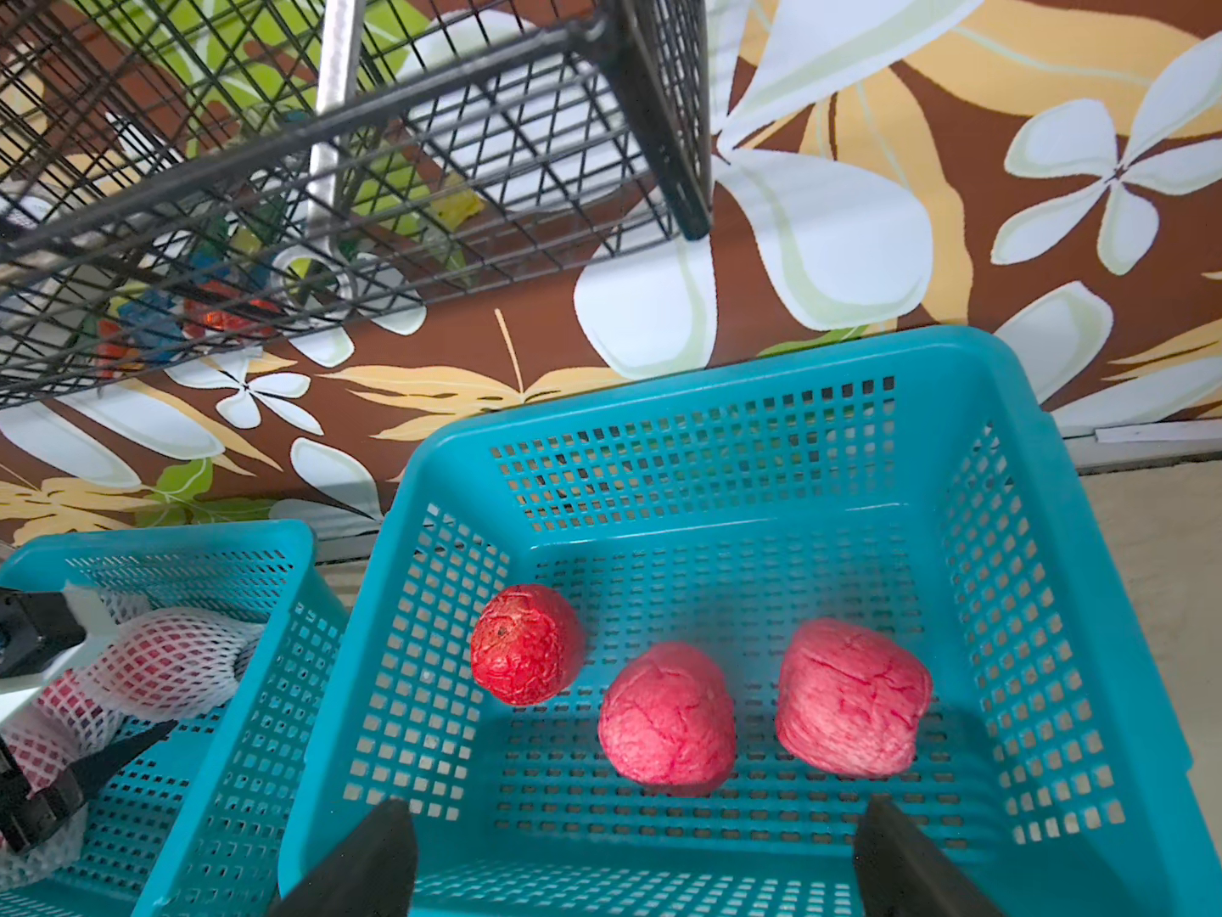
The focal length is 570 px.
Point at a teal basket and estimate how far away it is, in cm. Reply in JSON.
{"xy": [857, 482], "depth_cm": 35.9}
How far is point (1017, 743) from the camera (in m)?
0.251
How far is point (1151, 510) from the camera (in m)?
0.318
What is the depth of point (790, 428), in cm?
33.9
